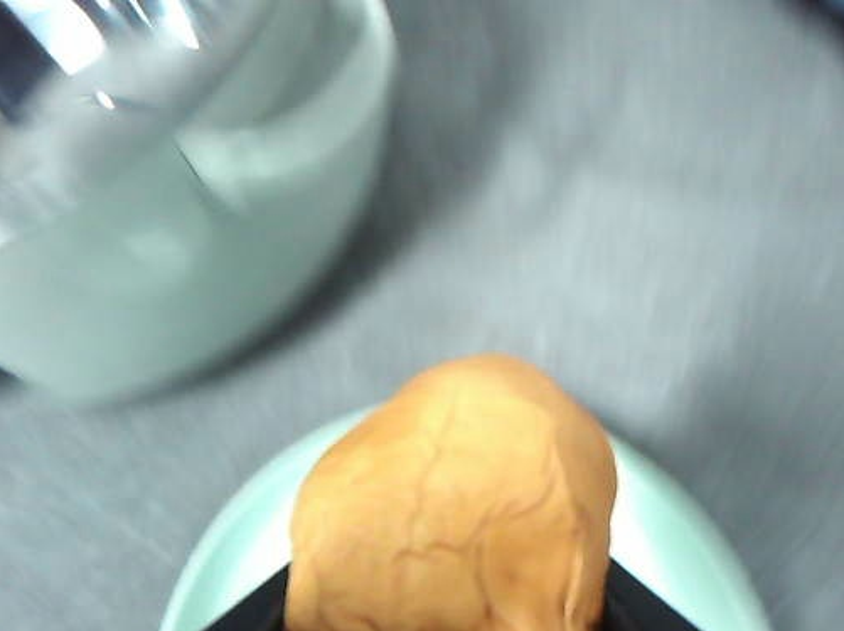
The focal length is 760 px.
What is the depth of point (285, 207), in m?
0.24
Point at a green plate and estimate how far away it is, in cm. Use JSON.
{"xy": [666, 539], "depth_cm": 25.2}
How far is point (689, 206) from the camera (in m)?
0.30
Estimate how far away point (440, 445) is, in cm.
9.6
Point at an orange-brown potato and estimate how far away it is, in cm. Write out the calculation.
Location: (445, 598)
Opposite edges: (290, 577), (602, 588)
Span in pixels = sqrt((602 - 290)^2 + (588 - 577)^2) = 312 px
Physical span ≈ 3.9 cm
Distance = focal length * physical span / span in pixels = 760 * 3.9 / 312 = 9.5 cm
